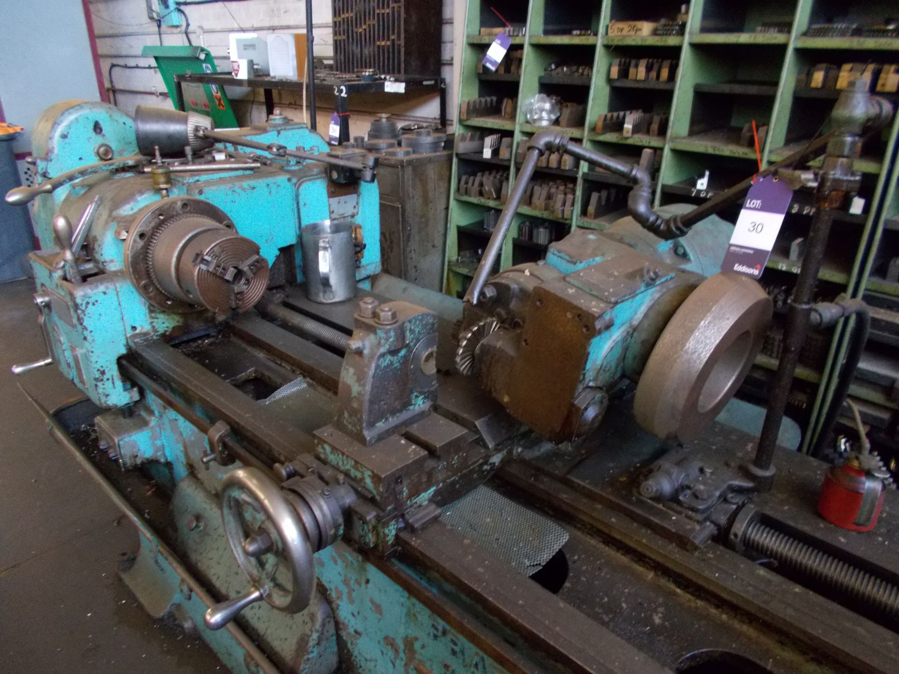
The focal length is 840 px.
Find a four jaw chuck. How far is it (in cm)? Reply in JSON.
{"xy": [193, 258], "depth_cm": 150.9}
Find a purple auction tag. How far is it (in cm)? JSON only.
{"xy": [758, 227], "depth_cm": 121.1}
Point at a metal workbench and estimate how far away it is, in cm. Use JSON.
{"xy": [324, 81], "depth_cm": 296.7}
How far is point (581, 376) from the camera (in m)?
1.164
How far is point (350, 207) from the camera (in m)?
1.983
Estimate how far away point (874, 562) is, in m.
1.131
